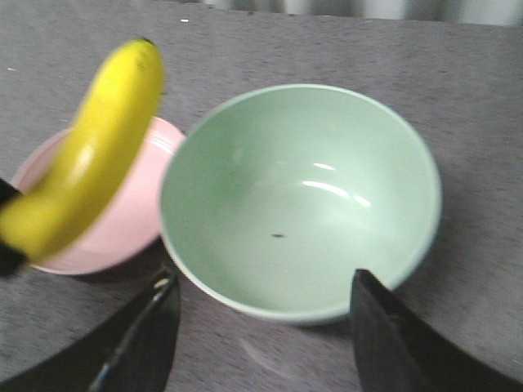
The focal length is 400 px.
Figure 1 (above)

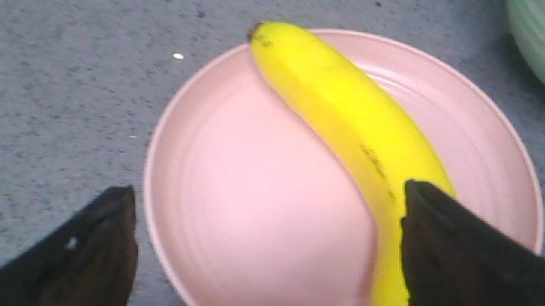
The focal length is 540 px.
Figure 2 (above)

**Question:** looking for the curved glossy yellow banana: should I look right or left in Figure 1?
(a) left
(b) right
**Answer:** (a)

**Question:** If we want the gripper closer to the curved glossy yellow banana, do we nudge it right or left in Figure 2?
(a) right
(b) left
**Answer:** (a)

